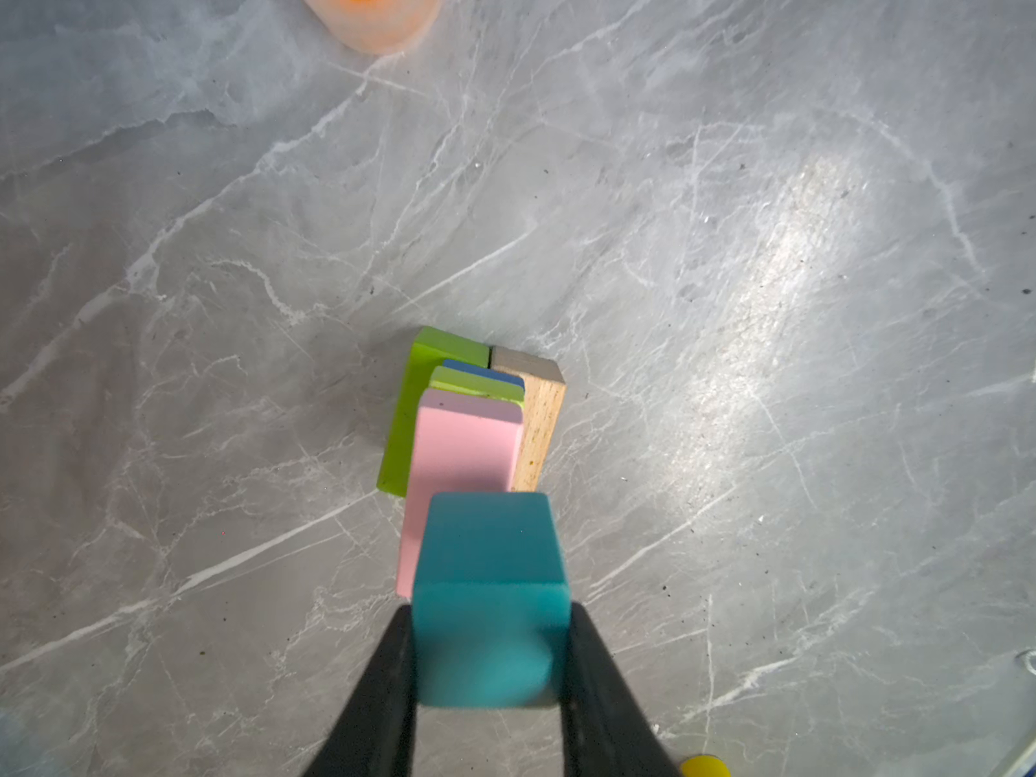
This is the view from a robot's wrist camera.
1. What's the z-distance of the pink brick at pixel 469,430 from the camera? Tell me briefly.
0.119 meters.
2. Which has the larger distance to the camera, the teal cube at pixel 490,603 or the lime green brick at pixel 447,379? Tell me briefly.
The lime green brick is more distant.
3. will need to grip the teal cube at pixel 490,603, how wide is it
Tell me briefly.
0.030 meters
